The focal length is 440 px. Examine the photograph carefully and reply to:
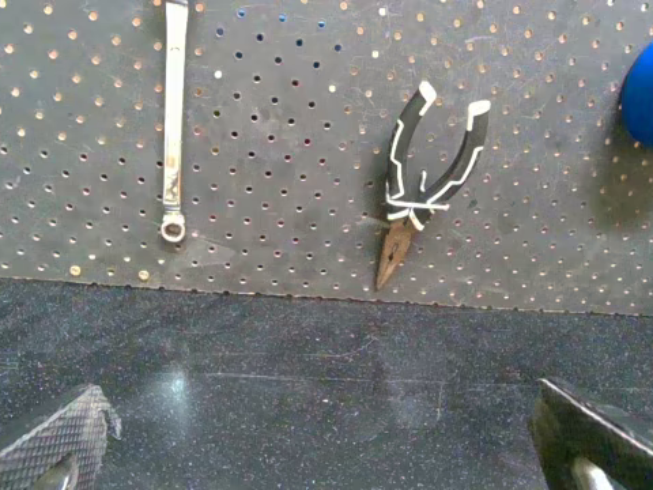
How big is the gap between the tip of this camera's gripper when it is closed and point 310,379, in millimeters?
208

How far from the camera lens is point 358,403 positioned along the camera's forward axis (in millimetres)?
286

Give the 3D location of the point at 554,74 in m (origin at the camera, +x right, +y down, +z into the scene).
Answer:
(0.162, -0.121, 0.319)

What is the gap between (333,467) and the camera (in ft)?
0.806

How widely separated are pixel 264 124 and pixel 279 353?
162mm

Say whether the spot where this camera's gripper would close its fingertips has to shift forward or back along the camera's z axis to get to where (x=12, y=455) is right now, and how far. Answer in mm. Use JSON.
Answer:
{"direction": "back", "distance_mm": 29}

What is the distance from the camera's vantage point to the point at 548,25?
304 mm

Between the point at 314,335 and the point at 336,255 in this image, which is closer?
the point at 314,335

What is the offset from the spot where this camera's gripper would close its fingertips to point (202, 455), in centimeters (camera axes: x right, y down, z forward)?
(-6.4, 7.9, 14.2)

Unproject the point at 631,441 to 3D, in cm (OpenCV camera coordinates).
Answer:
(4.8, 3.1, 7.1)

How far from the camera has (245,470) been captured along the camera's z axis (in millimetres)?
235

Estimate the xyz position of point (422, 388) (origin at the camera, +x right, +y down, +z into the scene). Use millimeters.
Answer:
(66, 99, 306)

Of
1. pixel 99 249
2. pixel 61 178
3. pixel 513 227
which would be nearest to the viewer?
pixel 61 178

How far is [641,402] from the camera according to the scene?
0.331 meters

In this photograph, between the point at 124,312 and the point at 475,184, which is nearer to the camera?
the point at 124,312

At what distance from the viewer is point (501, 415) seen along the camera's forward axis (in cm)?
29.8

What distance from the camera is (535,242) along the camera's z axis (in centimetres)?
37.8

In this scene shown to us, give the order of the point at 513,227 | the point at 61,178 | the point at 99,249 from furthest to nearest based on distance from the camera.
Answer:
1. the point at 513,227
2. the point at 99,249
3. the point at 61,178

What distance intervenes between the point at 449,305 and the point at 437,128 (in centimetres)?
15.8

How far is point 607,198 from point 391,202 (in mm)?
192

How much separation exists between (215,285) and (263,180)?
0.320 feet

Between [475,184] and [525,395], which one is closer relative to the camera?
[525,395]

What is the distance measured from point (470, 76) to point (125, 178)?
25.5 cm

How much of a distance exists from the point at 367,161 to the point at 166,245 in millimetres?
167

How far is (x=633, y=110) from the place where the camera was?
0.329 metres

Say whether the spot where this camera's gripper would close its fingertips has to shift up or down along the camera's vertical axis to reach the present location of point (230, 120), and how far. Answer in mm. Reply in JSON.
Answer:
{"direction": "up", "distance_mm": 122}

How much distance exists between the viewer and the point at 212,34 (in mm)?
279
